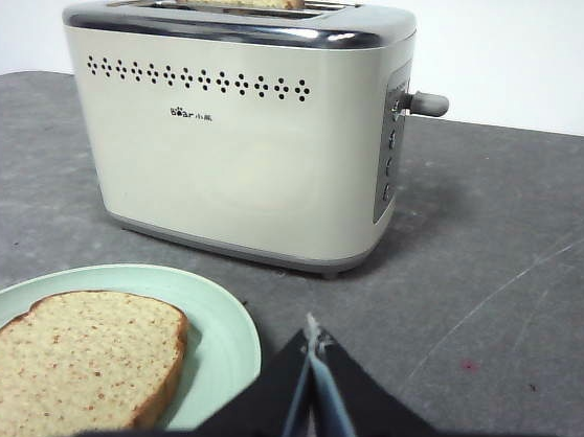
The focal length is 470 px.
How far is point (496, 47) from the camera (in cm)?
66.1
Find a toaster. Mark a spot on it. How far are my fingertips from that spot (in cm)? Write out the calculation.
Where the fingertips would meet: pixel (312, 340), depth ≈ 13.4 cm
Toaster: pixel (245, 125), depth ≈ 30.9 cm
Ahead = object depth - fingertip depth = 30.9 - 13.4 = 17.5 cm
Right of the fingertips ≈ -4.4 cm
Down from the fingertips ≈ -10.7 cm
Straight-line distance = sqrt(ahead^2 + right^2 + down^2) = sqrt(17.5^2 + (-4.4)^2 + (-10.7)^2) = 21.0 cm
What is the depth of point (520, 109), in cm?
69.1
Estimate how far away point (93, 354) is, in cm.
26.5
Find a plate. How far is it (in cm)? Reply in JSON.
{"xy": [224, 363], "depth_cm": 28.6}
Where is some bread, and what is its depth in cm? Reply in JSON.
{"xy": [91, 360], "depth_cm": 26.2}
